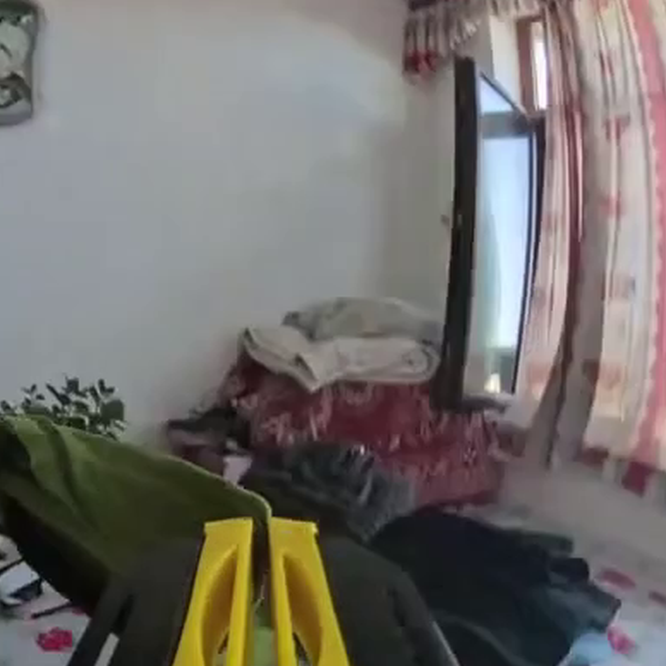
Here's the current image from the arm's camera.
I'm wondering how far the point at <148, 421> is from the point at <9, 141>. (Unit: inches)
54.6 inches

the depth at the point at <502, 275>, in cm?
Maybe 264.4 centimeters.

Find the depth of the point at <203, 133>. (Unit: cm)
Around 222.6 centimeters.

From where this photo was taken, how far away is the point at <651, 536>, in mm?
1772 millimeters or so.

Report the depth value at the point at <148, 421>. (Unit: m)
The depth is 2.036 meters.

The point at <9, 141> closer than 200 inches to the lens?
Yes.

